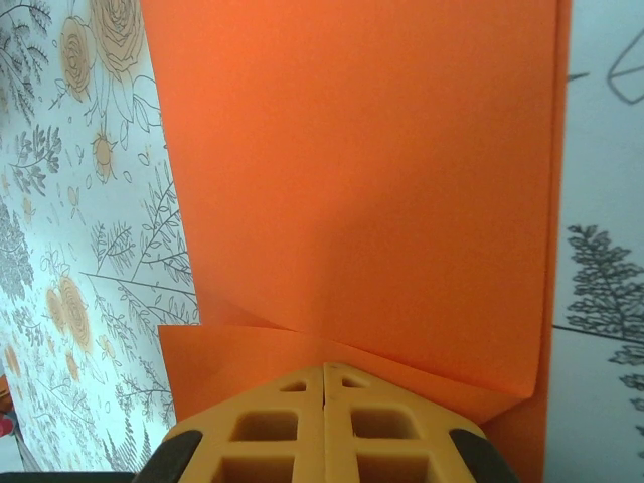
> How much larger is the depth of the surface at 27,109 than that of the surface at 345,32?
1) 6.2 cm
2) 13.4 cm
2
> Distance of the surface at 485,288 from the lens?
1) 6.4 cm
2) 12.3 cm
1
> What's the camera's distance to the surface at 176,211?
1) 6.1 cm
2) 3.0 cm
3) 12.5 cm
3
> Estimate the distance from the camera to the surface at 627,60.
1) 2.2 cm
2) 4.7 cm
2
> How far would I have to move to get from the surface at 627,60 to the surface at 176,211 in a straight line?
1) 7.0 cm
2) 4.3 cm
3) 11.4 cm
3
